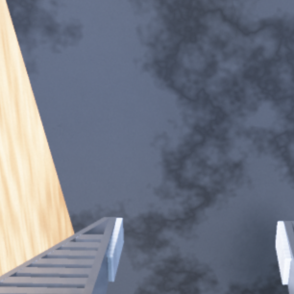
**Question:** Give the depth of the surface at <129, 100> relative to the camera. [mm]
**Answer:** 280

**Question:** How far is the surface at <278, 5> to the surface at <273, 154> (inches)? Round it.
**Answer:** 3

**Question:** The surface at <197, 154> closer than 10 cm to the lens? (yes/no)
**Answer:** No

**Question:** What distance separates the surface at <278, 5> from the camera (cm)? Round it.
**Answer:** 25

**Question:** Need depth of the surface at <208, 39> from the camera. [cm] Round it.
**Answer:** 26

